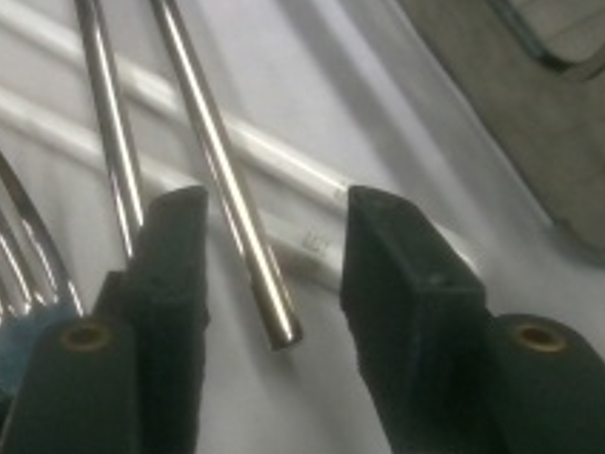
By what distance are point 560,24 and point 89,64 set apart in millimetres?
111

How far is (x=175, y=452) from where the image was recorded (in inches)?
2.99

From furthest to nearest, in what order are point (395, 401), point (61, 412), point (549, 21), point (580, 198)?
point (549, 21) → point (580, 198) → point (395, 401) → point (61, 412)

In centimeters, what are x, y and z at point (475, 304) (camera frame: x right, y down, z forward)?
(1.9, 0.9, 7.4)

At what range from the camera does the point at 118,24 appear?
14.3 cm

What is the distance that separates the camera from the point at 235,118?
14.0cm

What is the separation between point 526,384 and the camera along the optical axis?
6.5cm

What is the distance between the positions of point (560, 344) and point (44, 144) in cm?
11.1

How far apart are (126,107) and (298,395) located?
74 millimetres

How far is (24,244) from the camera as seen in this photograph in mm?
128

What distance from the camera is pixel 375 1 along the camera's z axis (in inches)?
5.91

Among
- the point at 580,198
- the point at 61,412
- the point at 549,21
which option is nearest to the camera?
the point at 61,412

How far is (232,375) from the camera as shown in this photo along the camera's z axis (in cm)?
12.8

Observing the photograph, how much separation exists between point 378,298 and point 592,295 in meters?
0.07

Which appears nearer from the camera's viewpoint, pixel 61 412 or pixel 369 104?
pixel 61 412

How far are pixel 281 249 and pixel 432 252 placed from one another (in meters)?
0.06

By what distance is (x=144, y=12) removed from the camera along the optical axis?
0.14 meters

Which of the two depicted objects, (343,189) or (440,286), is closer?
(440,286)

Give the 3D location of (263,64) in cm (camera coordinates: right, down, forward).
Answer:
(-0.9, -3.8, 14.4)

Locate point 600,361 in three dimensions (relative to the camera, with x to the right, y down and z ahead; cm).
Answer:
(3.1, 1.4, 7.0)

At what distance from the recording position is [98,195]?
0.13 metres

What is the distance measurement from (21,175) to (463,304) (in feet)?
0.33
